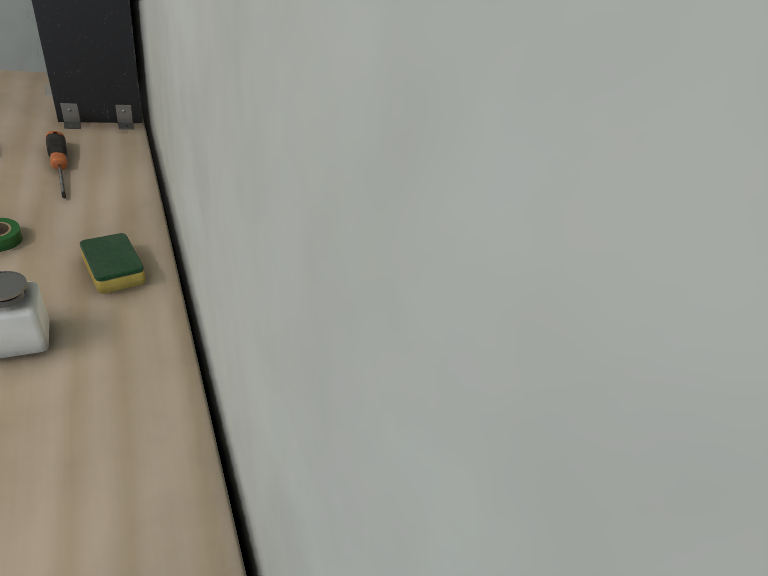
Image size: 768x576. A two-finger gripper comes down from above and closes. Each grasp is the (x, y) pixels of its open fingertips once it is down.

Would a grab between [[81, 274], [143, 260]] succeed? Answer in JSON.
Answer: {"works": true}

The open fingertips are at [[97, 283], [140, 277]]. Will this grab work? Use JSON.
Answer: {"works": false, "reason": "too_narrow"}

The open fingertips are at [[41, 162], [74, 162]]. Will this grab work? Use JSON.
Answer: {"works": true}

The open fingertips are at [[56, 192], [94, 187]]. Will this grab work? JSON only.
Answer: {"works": false, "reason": "off_balance"}

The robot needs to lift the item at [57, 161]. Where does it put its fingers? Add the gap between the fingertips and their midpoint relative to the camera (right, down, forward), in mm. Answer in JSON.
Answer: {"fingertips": [[42, 152], [73, 160]], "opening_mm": 60, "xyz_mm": [-610, -246, 938]}

